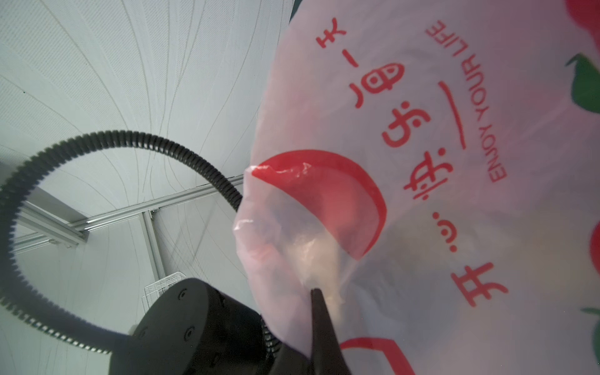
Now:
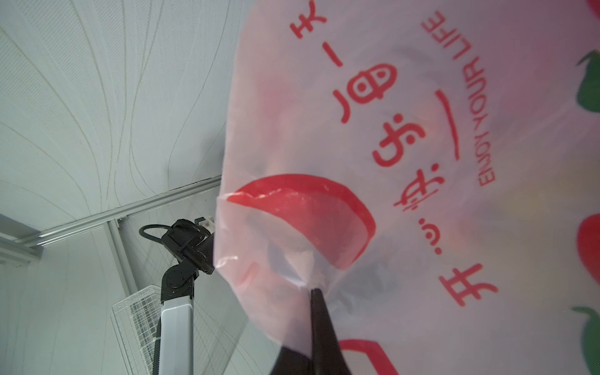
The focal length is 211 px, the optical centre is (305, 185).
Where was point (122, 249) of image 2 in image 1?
[153, 238]
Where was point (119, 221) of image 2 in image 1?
[152, 213]
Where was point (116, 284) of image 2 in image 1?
[147, 269]
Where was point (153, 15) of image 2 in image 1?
[192, 27]
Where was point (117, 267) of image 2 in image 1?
[149, 254]
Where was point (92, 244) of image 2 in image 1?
[129, 232]
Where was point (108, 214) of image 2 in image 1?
[143, 205]
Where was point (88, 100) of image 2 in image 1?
[135, 102]
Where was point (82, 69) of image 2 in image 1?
[132, 75]
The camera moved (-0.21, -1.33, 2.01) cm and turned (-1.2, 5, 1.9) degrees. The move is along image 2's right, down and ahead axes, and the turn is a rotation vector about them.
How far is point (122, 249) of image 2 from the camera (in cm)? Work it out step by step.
In image 1: (153, 238)
Lens distortion: small
Corrected for the turn = (153, 238) rotated by (1.2, -5, -1.9) degrees = (126, 243)
Shift in y = 243 - 249 = -6 px, too small to triangulate
Depth ≈ 67.7 cm
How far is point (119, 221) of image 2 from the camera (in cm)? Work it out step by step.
In image 1: (152, 213)
Lens distortion: small
Corrected for the turn = (152, 213) rotated by (1.2, -5, -1.9) degrees = (123, 216)
Shift in y = 216 - 221 = -5 px, too small to triangulate
Depth ≈ 70.9 cm
